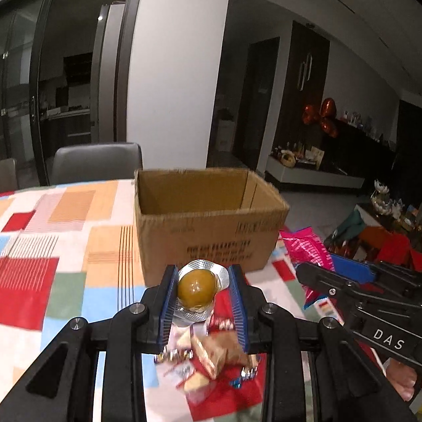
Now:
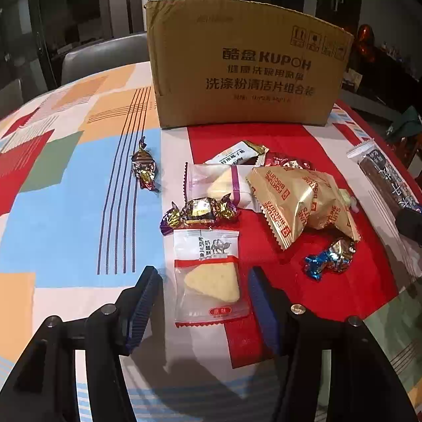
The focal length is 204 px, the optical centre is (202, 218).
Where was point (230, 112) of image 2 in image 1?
hidden
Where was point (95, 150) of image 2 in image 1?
[101, 297]
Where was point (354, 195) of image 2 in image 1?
hidden
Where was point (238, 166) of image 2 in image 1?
[194, 328]
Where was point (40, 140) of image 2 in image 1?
[48, 264]
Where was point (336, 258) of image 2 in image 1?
[246, 375]
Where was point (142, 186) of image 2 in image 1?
hidden
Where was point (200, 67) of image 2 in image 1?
[172, 258]
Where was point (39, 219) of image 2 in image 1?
hidden
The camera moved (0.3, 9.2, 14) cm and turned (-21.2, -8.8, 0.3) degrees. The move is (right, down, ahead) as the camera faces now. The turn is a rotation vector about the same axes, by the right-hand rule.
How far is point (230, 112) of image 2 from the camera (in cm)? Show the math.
Match in image 1: hidden, so can't triangulate
Depth by eye ~ 20.9 cm
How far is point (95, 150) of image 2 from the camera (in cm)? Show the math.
Match in image 1: (101, 297)
Lens distortion: too large to triangulate
Depth by eye ~ 20.2 cm
